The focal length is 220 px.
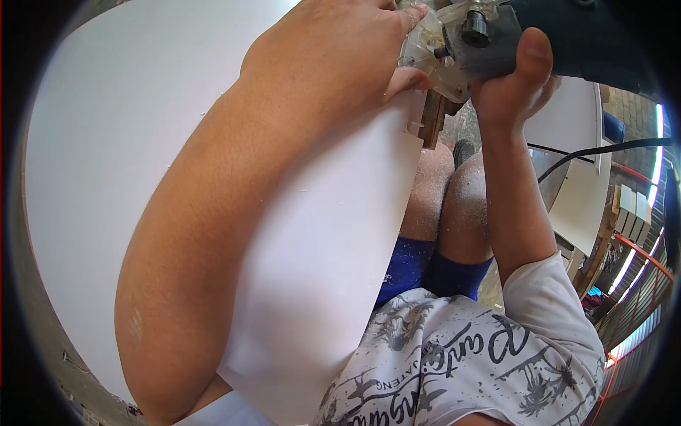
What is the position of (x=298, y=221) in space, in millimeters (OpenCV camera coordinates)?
(-38, 3, 168)

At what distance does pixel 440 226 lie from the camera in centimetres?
38.7

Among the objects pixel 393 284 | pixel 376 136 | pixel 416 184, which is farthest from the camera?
pixel 393 284

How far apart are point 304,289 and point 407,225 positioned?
0.237m

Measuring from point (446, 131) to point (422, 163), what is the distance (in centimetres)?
45.8

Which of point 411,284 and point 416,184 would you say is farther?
point 411,284

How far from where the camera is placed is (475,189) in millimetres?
315

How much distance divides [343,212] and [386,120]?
85mm

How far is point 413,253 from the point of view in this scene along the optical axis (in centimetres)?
38.3

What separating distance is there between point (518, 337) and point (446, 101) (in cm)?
26.9

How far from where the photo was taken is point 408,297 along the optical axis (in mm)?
401

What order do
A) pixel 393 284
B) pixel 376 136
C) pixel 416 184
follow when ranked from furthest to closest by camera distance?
pixel 393 284, pixel 416 184, pixel 376 136

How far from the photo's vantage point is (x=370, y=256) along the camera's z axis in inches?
8.10

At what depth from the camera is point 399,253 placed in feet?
1.260

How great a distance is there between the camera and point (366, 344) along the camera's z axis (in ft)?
0.815

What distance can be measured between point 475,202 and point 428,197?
0.277 ft

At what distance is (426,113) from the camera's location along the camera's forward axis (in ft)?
0.665

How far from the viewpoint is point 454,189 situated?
0.345 meters

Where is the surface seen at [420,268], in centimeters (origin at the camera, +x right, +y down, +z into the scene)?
(14.2, 10.0, 40.2)

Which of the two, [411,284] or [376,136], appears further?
[411,284]

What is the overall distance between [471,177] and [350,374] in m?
0.338

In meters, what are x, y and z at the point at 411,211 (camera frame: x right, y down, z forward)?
(0.112, -0.011, 0.370)
